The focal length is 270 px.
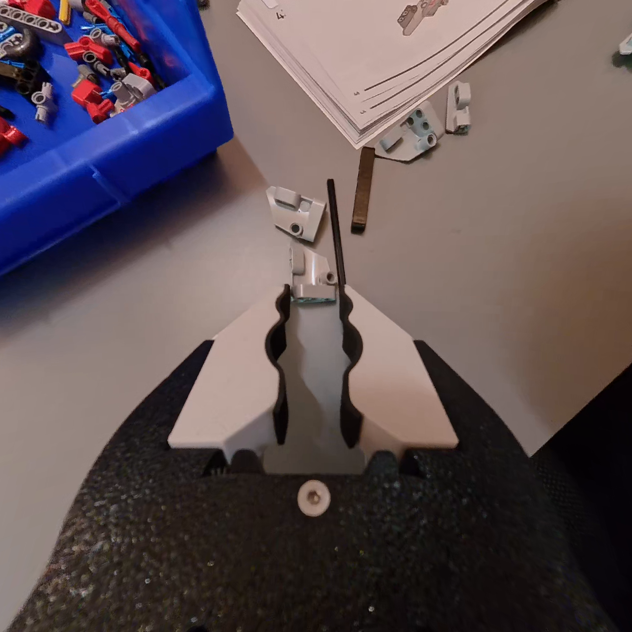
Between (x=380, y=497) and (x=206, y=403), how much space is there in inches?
1.92

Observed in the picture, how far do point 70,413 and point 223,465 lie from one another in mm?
135

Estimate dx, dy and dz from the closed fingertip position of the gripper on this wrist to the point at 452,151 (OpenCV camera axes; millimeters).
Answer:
(89, -94, 21)

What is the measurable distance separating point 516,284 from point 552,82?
0.15 metres

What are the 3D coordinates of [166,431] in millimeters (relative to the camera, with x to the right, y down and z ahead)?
(-37, 28, 66)

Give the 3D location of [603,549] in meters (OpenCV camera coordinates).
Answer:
(0.170, 0.138, 0.157)

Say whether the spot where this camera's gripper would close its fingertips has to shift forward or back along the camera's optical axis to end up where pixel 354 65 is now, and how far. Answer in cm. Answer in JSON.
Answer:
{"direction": "forward", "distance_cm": 2.4}

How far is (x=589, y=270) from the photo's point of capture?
0.552 feet

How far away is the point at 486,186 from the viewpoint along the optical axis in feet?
0.56

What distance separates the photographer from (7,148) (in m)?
0.15

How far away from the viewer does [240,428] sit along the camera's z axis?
0.217 feet

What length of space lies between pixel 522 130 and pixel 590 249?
0.296 feet

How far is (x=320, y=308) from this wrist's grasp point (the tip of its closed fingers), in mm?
11

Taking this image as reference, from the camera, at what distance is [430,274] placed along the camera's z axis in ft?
0.53

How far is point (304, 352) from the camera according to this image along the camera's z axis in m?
0.15

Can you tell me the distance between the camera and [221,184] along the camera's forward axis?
0.536ft

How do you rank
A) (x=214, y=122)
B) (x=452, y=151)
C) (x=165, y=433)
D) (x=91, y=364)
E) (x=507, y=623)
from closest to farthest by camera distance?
(x=507, y=623) < (x=165, y=433) < (x=214, y=122) < (x=91, y=364) < (x=452, y=151)

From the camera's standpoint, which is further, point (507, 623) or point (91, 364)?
point (91, 364)

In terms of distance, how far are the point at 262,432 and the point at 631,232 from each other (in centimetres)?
25.7

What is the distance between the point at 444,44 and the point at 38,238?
0.871 feet

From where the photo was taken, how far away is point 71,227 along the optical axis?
12.6 cm

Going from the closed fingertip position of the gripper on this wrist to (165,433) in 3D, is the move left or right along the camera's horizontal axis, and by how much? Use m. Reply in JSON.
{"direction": "left", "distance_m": 0.037}

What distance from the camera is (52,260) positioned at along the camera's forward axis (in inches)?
5.98

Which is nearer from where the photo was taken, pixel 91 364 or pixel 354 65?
pixel 91 364

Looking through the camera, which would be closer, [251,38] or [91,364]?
[91,364]

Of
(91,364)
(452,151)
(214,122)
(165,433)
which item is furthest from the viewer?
(452,151)

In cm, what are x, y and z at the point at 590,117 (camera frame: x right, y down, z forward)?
(18.9, -13.7, 18.2)
